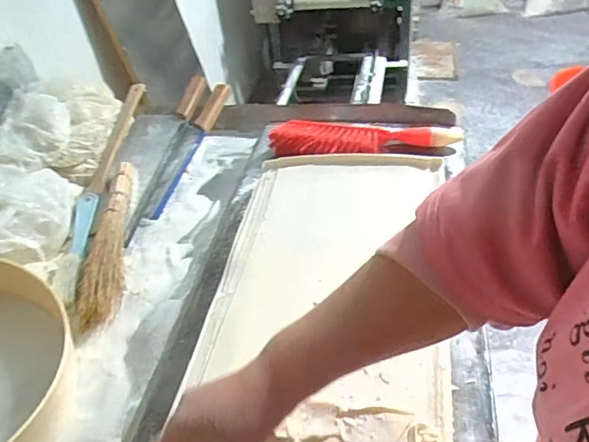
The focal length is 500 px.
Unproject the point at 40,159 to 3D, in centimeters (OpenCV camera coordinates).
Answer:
(-42.5, -10.2, 83.2)

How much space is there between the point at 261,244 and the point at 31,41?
80.6 centimetres

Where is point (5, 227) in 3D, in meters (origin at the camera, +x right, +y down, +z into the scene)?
(-0.423, 0.009, 0.728)

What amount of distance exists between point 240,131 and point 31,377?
2.012ft

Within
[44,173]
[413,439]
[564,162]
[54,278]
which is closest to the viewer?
[564,162]

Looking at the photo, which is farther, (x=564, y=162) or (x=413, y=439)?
(x=413, y=439)

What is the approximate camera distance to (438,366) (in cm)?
45.6

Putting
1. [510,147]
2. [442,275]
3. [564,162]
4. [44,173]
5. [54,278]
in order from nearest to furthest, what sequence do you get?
1. [564,162]
2. [510,147]
3. [442,275]
4. [54,278]
5. [44,173]

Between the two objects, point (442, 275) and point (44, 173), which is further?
point (44, 173)

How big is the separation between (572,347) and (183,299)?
1.761 feet

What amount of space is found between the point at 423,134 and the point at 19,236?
669 millimetres

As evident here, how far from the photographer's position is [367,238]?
61.6 centimetres

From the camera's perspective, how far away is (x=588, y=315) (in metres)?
0.23

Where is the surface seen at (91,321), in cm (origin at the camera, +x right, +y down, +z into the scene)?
(-27.3, 13.5, 66.9)

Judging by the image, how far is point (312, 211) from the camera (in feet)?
2.12

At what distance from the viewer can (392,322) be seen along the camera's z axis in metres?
0.36

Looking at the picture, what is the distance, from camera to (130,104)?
1022 millimetres

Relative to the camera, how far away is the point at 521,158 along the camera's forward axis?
0.975ft

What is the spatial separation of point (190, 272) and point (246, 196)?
0.17 m

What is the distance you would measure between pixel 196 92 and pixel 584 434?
95.0 cm

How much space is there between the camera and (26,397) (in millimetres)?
598

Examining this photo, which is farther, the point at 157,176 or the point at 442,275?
the point at 157,176

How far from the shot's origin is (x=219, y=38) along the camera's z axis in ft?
7.15
